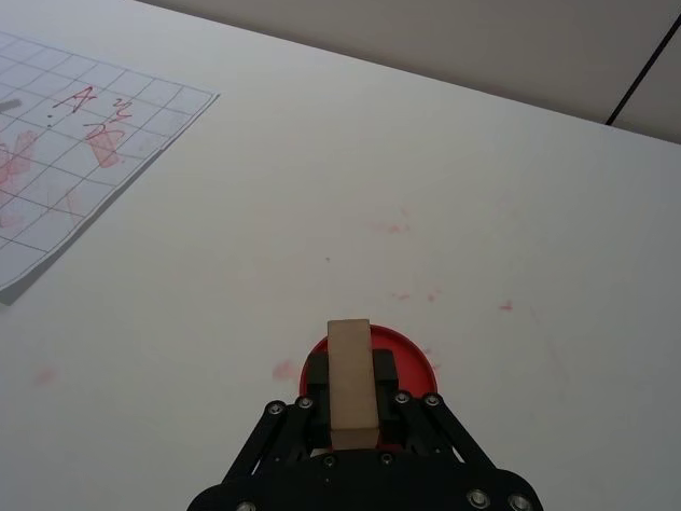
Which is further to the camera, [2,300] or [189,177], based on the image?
[189,177]

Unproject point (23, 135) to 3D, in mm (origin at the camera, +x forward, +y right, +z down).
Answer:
(286, -216, -82)

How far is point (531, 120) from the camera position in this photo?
34.3cm

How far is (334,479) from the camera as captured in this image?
10.4 centimetres

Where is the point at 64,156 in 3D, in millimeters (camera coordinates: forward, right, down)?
(279, -183, -65)

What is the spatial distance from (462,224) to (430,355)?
0.319 ft

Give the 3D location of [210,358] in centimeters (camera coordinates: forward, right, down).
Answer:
(21.0, -6.4, 5.1)

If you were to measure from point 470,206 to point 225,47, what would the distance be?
0.25 metres

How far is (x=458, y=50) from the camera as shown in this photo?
0.36 metres

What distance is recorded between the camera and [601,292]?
0.849ft

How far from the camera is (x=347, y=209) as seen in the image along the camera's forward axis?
27.6cm

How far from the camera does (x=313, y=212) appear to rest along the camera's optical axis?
27.2cm

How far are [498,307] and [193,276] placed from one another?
17.5 cm

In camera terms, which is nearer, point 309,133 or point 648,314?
point 648,314

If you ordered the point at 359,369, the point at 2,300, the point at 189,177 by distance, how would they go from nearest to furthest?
1. the point at 359,369
2. the point at 2,300
3. the point at 189,177

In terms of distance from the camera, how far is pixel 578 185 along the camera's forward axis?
0.31m

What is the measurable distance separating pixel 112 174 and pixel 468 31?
0.29 m

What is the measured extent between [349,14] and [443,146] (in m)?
0.15

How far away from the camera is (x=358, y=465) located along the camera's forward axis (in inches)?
4.23

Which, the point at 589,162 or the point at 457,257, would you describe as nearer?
the point at 457,257

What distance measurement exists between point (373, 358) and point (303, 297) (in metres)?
0.09

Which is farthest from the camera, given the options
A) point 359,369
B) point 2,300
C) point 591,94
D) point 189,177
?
point 591,94

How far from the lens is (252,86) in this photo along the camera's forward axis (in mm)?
335
